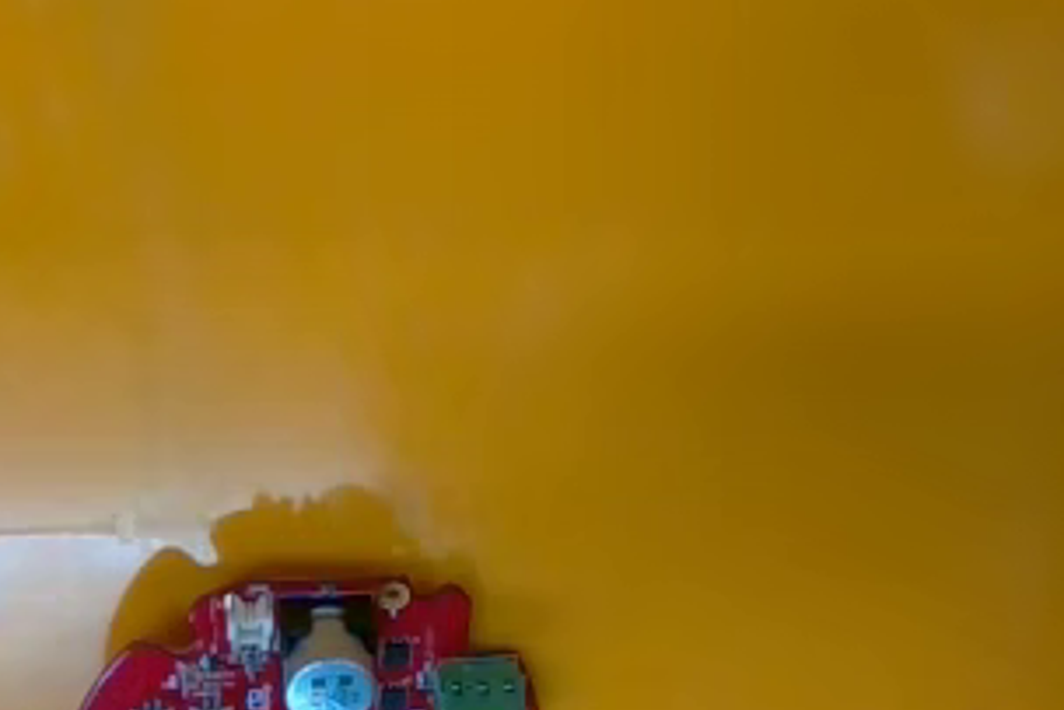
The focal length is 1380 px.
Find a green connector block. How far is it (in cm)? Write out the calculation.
Location: (484, 704)
Endpoints: (435, 706), (526, 706)
Span in the image = 526 - 435 = 91 px
Actual span ≈ 1.7 cm
Distance = focal length × actual span / span in the image = 1380 × 1.7 / 91 = 25.8 cm
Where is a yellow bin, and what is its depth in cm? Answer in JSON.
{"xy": [838, 82], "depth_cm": 22.3}
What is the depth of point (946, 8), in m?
0.22
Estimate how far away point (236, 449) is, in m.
0.25
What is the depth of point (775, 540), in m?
0.26
